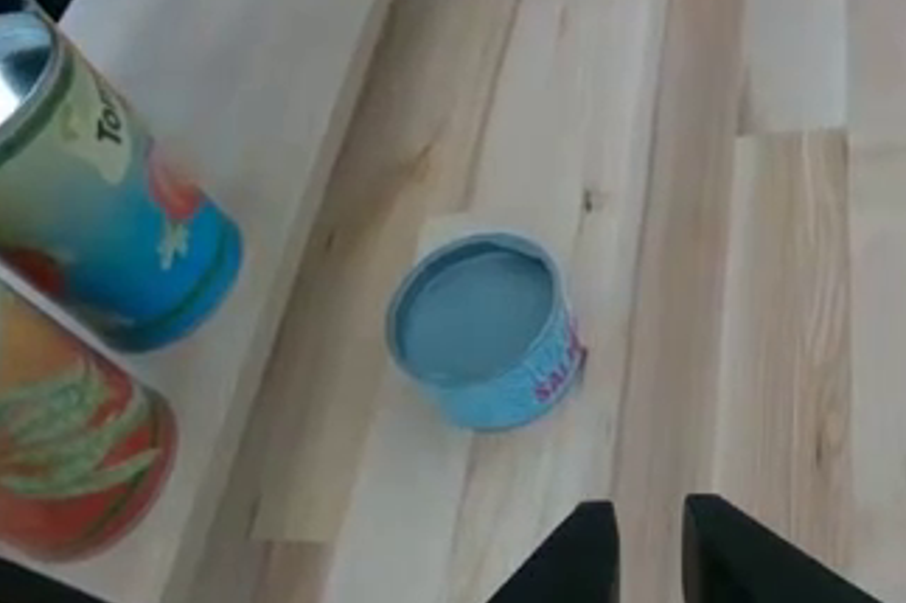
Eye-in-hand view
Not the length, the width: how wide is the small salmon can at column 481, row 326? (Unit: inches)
2.9 inches
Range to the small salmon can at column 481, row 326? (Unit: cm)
32.6 centimeters
